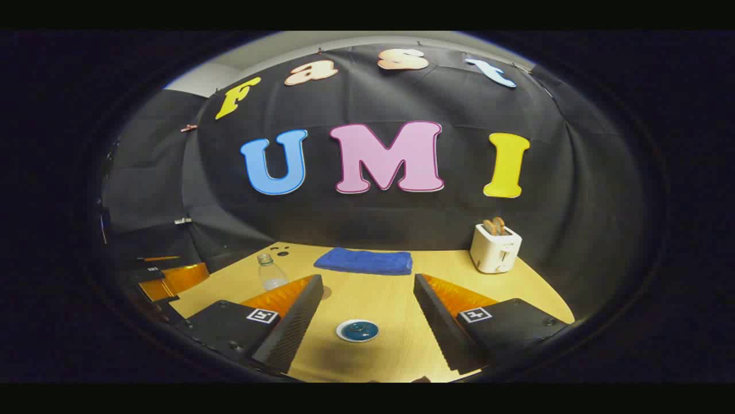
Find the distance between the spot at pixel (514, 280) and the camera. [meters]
roughly 0.469 meters

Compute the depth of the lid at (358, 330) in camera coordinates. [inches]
roughly 13.9 inches

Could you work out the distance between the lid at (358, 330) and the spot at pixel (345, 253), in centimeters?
roughly 43.9 centimeters

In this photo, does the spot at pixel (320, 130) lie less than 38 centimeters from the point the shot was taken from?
nope

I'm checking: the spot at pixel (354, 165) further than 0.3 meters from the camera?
yep

